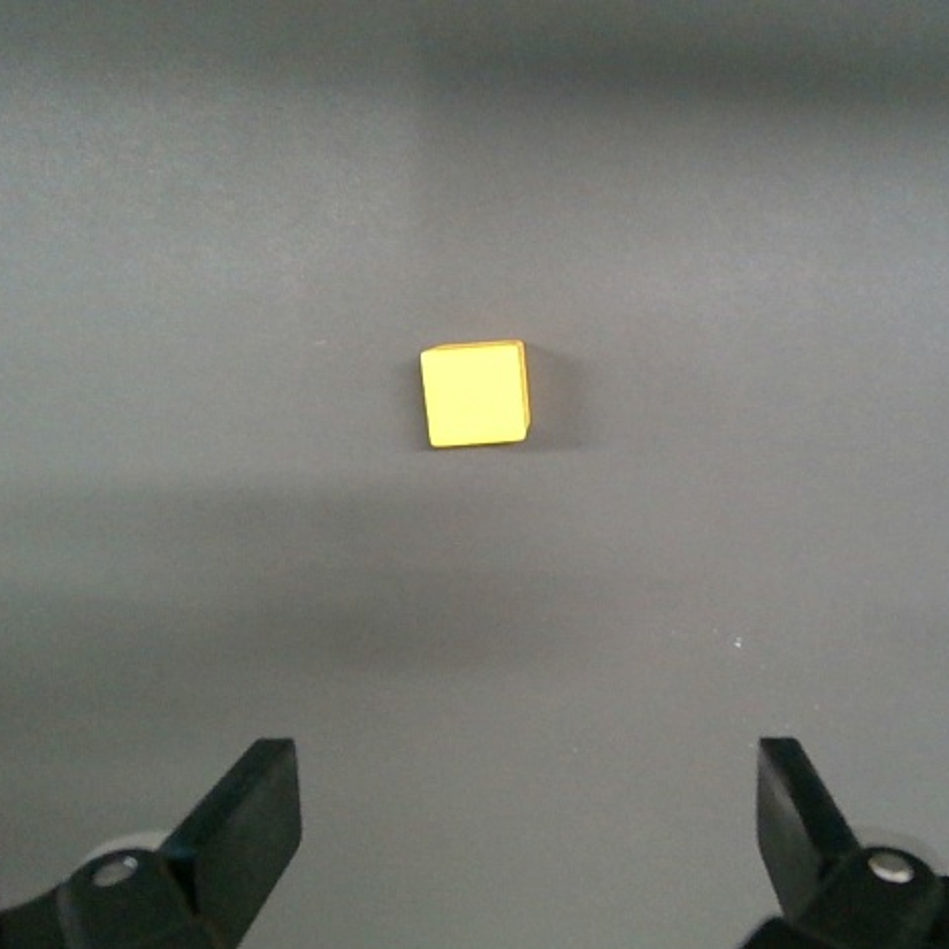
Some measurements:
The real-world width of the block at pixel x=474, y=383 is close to 5.2 cm.
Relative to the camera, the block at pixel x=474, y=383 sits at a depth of 40.5 cm.
